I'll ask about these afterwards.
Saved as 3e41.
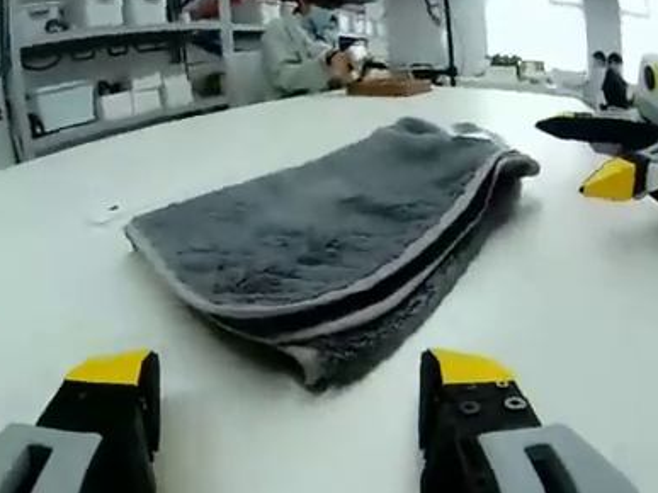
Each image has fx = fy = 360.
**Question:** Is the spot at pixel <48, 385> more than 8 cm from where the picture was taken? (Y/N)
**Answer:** Y

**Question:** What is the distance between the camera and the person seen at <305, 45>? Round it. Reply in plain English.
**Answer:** Along the camera's viewing axis, the person seen at <305, 45> is 145 cm out.

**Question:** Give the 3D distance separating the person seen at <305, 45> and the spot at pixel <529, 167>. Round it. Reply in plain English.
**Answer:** The direct distance between the person seen at <305, 45> and the spot at pixel <529, 167> works out to 148 cm.

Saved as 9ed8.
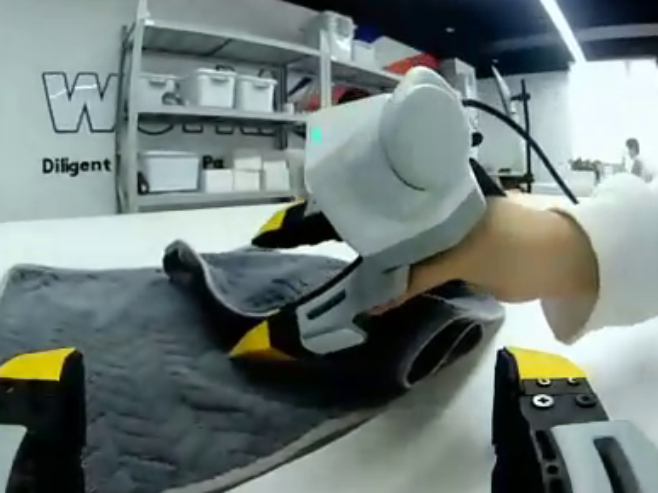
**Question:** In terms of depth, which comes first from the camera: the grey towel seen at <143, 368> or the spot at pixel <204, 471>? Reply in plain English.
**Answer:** Comparing how far the grey towel seen at <143, 368> and the spot at pixel <204, 471> are from the camera, the nearer is the spot at pixel <204, 471>.

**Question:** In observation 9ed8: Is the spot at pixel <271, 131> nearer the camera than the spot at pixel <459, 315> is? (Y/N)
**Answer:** N

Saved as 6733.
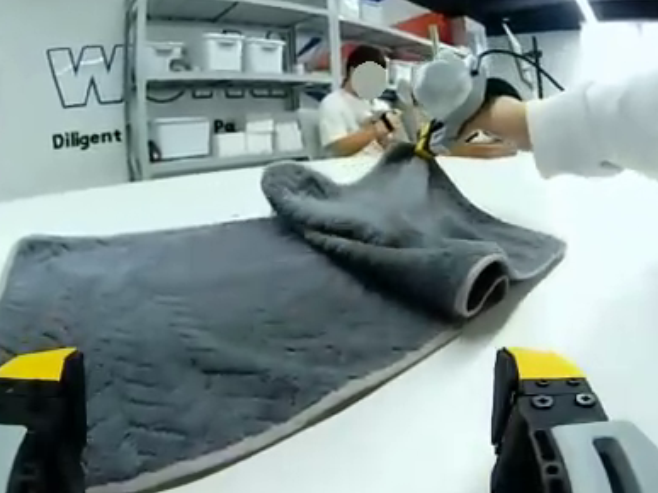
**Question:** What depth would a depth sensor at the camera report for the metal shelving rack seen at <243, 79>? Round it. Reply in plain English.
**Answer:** Seen from the camera, the metal shelving rack seen at <243, 79> lies at a depth of 213 cm.

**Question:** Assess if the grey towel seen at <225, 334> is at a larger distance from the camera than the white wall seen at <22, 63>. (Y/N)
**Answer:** N

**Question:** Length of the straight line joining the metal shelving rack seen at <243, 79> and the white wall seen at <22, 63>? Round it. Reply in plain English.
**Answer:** A string stretched from the metal shelving rack seen at <243, 79> to the white wall seen at <22, 63> would measure 167 cm.

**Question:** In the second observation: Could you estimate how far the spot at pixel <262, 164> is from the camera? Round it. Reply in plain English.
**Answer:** The spot at pixel <262, 164> has a depth from the camera of 279 cm.

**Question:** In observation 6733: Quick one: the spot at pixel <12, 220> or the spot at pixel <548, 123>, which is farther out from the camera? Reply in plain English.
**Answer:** Looking at the spot at pixel <548, 123> and the spot at pixel <12, 220>, the one further back is the spot at pixel <12, 220>.

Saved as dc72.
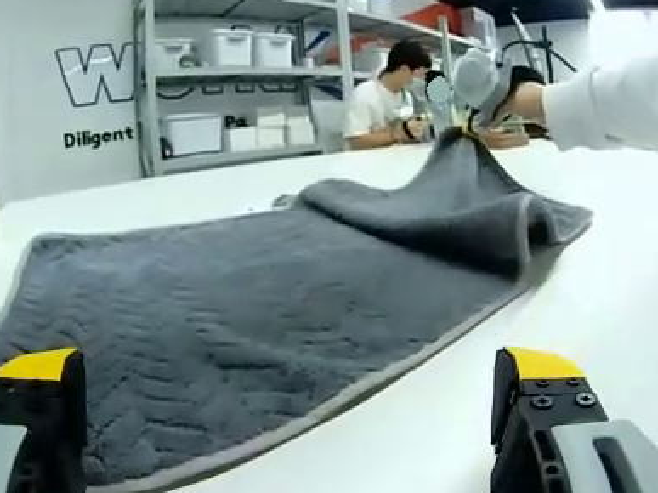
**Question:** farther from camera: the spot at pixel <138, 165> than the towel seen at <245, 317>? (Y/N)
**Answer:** Y

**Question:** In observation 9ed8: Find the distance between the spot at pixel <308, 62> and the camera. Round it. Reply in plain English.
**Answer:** Seen from the camera, the spot at pixel <308, 62> lies at a depth of 291 cm.

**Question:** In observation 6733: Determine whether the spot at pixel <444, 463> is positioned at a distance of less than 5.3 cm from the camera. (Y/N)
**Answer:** N

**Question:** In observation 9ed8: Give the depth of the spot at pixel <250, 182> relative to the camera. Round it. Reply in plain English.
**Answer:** The range from the camera to the spot at pixel <250, 182> is 274 cm.

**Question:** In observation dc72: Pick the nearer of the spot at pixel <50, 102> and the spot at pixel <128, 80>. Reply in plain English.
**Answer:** When the spot at pixel <50, 102> and the spot at pixel <128, 80> are compared by distance to the camera, the closer is the spot at pixel <50, 102>.

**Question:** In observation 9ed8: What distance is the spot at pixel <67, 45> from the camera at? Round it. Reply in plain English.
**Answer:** Looking through the camera, the spot at pixel <67, 45> is about 179 cm away.

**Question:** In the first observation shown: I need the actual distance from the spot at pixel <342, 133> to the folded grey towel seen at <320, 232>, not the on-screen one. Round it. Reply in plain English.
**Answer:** The folded grey towel seen at <320, 232> lies at a distance from the spot at pixel <342, 133> of about 43 cm.

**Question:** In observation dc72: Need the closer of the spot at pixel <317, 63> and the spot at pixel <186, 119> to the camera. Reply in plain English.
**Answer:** The nearer to the camera, of the spot at pixel <317, 63> and the spot at pixel <186, 119>, is the spot at pixel <186, 119>.

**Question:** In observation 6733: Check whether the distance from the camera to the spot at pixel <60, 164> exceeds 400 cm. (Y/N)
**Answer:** N

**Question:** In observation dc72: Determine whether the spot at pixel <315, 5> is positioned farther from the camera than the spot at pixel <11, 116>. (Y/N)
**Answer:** Y

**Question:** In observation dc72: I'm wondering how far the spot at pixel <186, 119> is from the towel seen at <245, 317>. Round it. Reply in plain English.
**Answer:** The towel seen at <245, 317> and the spot at pixel <186, 119> sit about 231 cm from each other.

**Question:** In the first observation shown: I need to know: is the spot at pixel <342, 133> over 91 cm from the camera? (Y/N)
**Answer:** N

